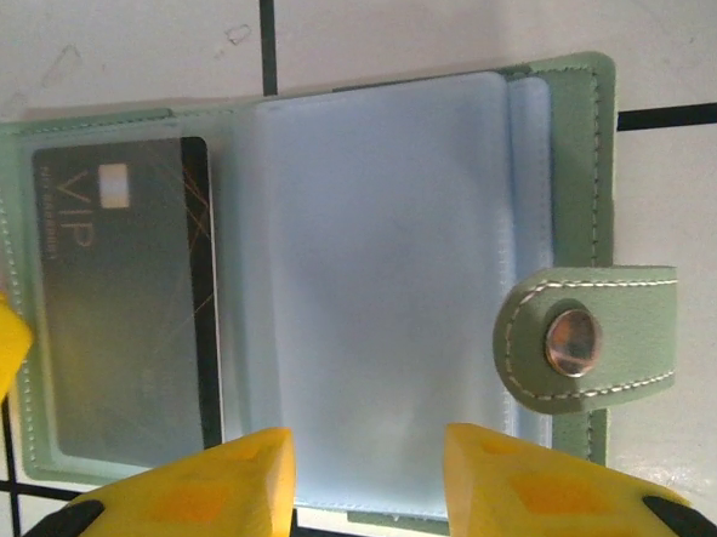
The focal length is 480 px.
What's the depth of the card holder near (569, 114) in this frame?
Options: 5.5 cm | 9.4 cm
9.4 cm
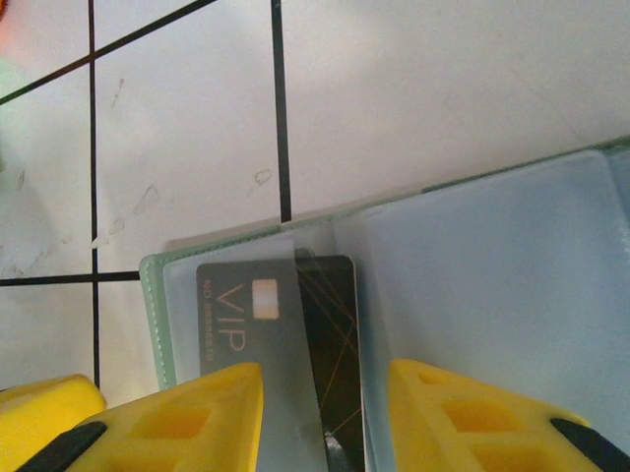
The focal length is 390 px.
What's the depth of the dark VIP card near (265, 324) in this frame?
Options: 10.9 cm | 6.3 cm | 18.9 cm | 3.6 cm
10.9 cm
